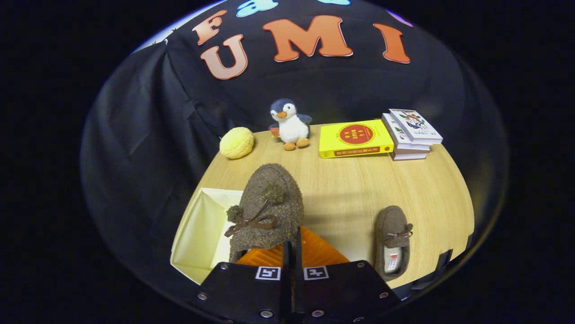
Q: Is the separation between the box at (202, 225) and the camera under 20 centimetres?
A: nope
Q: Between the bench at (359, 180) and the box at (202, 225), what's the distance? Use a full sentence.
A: Going straight from the bench at (359, 180) to the box at (202, 225) covers 47.7 centimetres.
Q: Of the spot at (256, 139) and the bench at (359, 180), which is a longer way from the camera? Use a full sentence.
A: In terms of distance to the camera, between the spot at (256, 139) and the bench at (359, 180) the larger belongs to the spot at (256, 139).
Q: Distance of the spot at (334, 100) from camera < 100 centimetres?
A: yep
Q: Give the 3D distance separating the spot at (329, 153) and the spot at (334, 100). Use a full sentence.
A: Going straight from the spot at (329, 153) to the spot at (334, 100) covers 34.4 centimetres.
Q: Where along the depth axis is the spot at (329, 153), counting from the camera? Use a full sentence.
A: In camera coordinates, the spot at (329, 153) has a depth of 49.2 centimetres.
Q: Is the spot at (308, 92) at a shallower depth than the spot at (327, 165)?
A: nope
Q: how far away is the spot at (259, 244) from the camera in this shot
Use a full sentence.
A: The estimated depth of the spot at (259, 244) from the camera is 9.3 centimetres.
